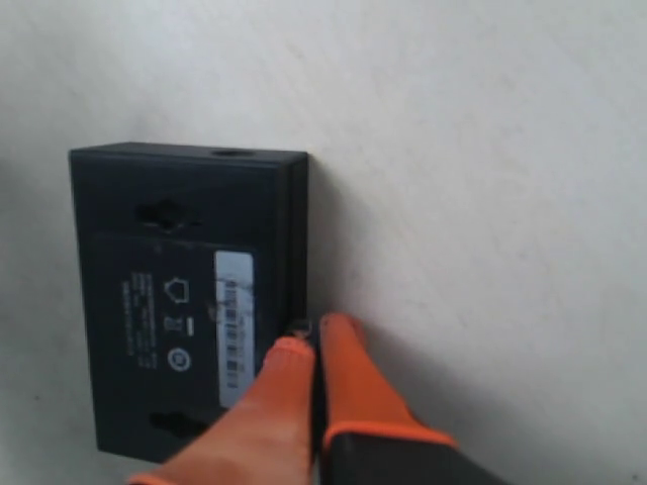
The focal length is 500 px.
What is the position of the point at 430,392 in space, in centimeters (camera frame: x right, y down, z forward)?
(3.1, 4.9, 14.5)

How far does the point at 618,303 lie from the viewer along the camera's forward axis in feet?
0.43

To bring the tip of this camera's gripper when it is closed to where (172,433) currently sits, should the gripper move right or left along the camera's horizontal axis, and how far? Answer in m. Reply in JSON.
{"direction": "left", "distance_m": 0.036}

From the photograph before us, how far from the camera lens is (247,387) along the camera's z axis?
0.12 m

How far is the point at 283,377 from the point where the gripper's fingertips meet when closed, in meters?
0.03

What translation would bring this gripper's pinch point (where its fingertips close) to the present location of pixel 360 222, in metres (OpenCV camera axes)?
(0.011, -0.032, 0.018)

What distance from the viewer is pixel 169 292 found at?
115 millimetres

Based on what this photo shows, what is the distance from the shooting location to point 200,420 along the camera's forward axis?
0.396 ft

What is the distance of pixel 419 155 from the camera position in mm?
131

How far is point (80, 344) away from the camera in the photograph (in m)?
0.16

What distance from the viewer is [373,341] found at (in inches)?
5.71

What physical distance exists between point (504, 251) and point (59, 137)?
5.15 inches

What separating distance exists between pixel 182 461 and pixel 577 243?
109 mm

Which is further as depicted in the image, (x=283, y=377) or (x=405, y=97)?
(x=405, y=97)

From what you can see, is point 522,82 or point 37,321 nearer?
point 522,82

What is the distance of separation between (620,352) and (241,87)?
0.12 meters

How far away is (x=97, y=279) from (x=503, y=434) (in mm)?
118

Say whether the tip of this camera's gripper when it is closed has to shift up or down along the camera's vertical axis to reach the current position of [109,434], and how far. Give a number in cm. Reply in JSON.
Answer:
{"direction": "down", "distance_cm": 2.2}

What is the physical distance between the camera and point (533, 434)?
0.14 meters

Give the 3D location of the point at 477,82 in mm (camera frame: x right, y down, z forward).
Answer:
(39, -34, 124)

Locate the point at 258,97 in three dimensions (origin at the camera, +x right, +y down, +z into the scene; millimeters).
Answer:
(-17, -33, 134)

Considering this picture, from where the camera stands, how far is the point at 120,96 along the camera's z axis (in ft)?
0.46

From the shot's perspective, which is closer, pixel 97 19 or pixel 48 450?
pixel 97 19

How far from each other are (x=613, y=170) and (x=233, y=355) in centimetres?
10.2

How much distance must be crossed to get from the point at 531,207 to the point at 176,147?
93 millimetres

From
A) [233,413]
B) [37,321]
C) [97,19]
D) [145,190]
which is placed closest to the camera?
[233,413]

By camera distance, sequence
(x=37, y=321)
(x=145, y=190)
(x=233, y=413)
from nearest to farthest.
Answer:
(x=233, y=413) < (x=145, y=190) < (x=37, y=321)
